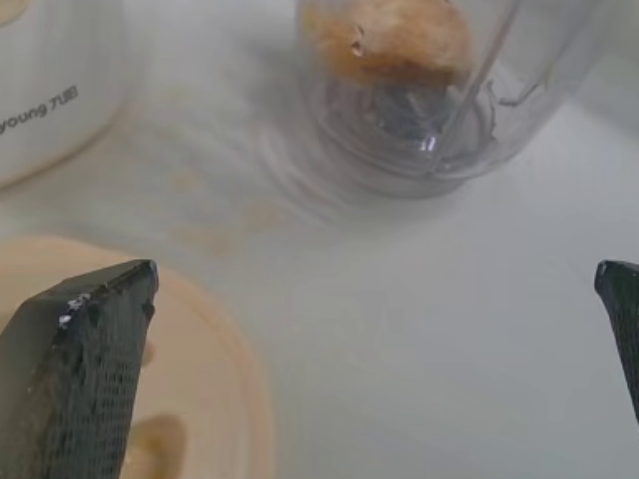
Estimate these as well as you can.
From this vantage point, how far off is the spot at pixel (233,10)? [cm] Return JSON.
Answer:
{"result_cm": 32.6}
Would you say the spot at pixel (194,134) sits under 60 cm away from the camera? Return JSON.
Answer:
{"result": true}
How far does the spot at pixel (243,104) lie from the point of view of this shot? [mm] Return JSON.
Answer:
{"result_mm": 289}
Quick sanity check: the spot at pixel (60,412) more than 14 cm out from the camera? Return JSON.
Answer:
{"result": false}
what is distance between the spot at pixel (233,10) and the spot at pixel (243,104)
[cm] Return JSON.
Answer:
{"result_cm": 6.7}
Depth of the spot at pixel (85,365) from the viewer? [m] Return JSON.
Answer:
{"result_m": 0.073}
